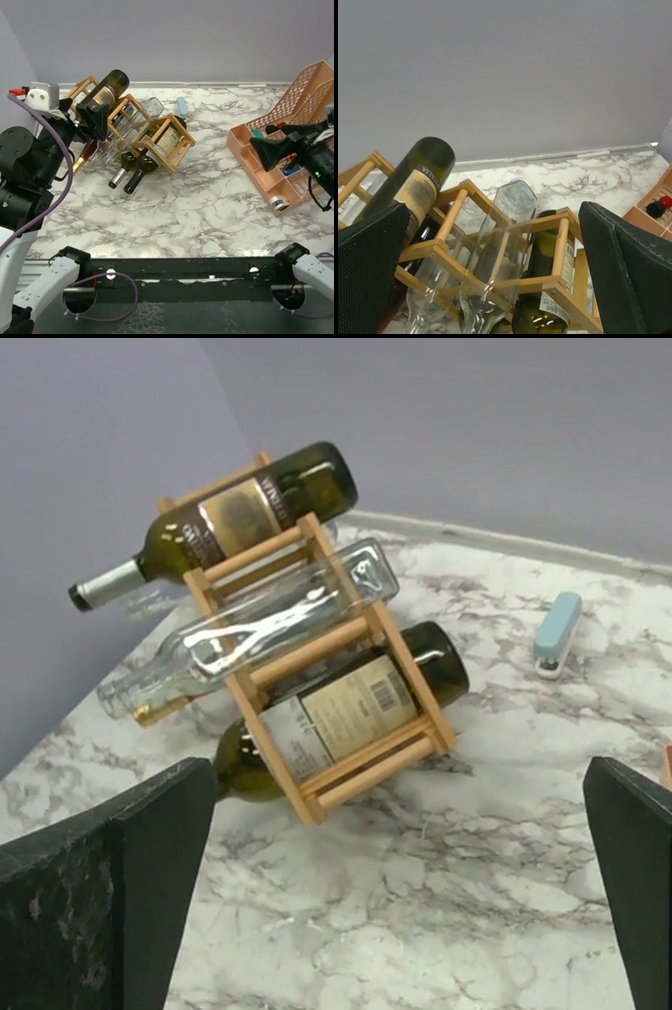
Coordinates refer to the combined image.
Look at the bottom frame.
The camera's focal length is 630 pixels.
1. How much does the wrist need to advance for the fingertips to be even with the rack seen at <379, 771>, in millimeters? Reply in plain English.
The axial distance from the jaws to the rack seen at <379, 771> is 177 mm.
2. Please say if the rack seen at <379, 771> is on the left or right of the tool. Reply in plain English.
To center on the rack seen at <379, 771>, the arm must translate left.
